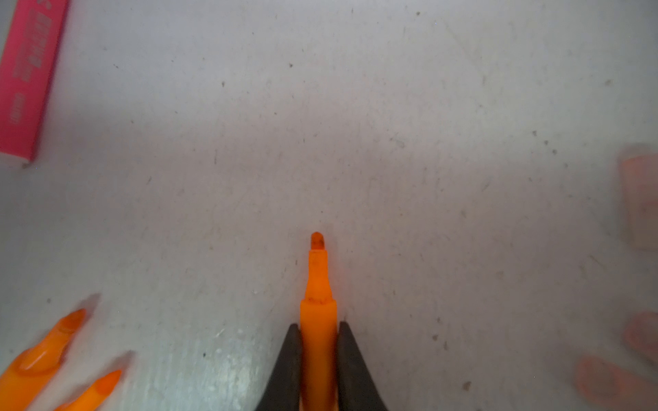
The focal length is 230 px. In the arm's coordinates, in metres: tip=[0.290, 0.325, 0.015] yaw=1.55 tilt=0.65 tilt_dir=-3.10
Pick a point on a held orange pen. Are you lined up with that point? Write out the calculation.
Held orange pen: at (318, 306)
Where the gripper would land, going straight down: (319, 336)
Offset right in the image ≈ 0.000 m
Offset up in the image ≈ 0.013 m
Image right, in the arm's axes = (cos(yaw), sin(yaw)) = (cos(1.55), sin(1.55)) = (0.021, 1.000)
Image up, in the arm's axes = (-sin(yaw), cos(yaw)) = (-1.000, 0.021)
Move = offset right × image right + offset up × image up = 0.000 × (0.021, 1.000) + 0.013 × (-1.000, 0.021) = (-0.013, 0.000) m
New position = tip + move = (0.290, 0.325) + (-0.013, 0.000) = (0.277, 0.325) m
Distance to move = √((-0.013)² + 0.000²) = 0.013 m
Lined up (within 0.02 m)? 0.013 < 0.02, so yes
